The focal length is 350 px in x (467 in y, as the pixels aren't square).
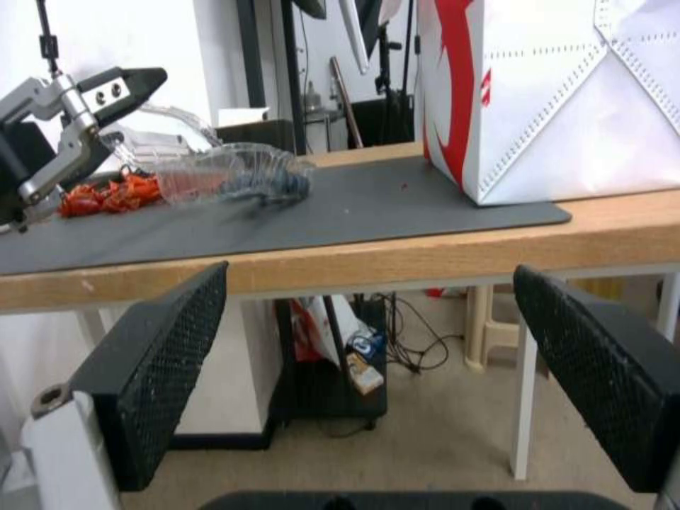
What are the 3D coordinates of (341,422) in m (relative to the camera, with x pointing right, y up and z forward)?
(-0.002, -0.457, 1.284)

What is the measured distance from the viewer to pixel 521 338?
3.220 feet

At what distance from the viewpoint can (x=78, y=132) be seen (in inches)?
7.60

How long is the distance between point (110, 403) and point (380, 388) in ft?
4.200

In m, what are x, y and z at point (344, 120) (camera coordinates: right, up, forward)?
(0.018, 0.839, 2.799)

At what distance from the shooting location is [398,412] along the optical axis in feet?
4.264

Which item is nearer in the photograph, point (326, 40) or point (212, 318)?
point (212, 318)

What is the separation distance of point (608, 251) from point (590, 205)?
0.062 metres

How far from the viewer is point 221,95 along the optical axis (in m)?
0.998

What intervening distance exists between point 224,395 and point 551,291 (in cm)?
126.1

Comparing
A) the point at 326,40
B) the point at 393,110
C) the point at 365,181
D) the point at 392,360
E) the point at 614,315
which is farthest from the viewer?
the point at 326,40

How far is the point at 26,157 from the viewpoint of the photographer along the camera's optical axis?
194mm

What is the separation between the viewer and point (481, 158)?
308mm

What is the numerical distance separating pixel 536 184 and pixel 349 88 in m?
2.803

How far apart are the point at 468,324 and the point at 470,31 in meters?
1.341

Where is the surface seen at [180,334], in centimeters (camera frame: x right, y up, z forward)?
(-4.2, -1.5, 8.9)

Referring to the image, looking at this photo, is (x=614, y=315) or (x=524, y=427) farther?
(x=524, y=427)

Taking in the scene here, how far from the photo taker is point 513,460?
1058 millimetres

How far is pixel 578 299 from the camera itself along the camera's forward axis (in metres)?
0.095

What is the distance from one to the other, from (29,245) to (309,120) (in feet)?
5.375

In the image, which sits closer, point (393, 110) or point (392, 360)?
point (392, 360)

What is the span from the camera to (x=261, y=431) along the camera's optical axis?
4.043 ft

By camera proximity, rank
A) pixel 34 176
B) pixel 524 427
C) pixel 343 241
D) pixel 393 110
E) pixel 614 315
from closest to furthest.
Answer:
pixel 614 315
pixel 34 176
pixel 343 241
pixel 524 427
pixel 393 110
